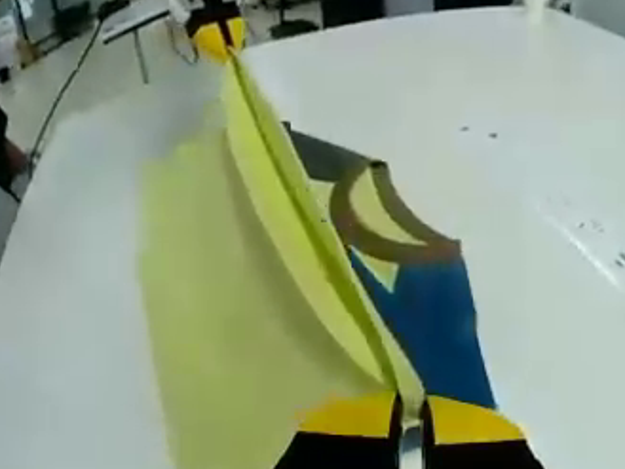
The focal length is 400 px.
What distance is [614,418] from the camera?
0.171m

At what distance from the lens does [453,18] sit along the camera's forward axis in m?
0.729

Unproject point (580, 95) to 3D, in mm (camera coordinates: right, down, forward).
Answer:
(356, -190, 435)

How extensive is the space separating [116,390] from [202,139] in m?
0.314

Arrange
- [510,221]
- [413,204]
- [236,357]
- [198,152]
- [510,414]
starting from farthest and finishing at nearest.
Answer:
[198,152] > [413,204] > [510,221] > [236,357] > [510,414]

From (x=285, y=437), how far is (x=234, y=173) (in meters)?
0.267

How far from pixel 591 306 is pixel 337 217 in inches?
8.33

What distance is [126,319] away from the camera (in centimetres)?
30.0

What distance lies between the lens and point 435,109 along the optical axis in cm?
44.5

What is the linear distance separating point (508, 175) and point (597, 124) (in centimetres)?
17.9

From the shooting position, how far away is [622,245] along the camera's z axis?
256 millimetres

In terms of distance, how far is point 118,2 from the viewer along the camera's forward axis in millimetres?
864

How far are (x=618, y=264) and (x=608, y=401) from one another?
0.120m

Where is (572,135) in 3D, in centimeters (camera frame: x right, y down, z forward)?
(28.6, -11.1, 37.1)

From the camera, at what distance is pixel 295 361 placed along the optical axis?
246 mm

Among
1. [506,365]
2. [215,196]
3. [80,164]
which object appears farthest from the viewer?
[80,164]

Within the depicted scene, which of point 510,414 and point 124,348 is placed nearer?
point 510,414

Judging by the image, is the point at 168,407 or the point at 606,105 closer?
the point at 168,407

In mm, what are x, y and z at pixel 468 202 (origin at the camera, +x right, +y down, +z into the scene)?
(132, -27, 325)

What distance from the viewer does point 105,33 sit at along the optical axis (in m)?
0.656

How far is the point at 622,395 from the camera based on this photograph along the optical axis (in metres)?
0.178

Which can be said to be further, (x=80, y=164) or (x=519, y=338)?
(x=80, y=164)

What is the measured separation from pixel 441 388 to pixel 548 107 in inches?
15.44
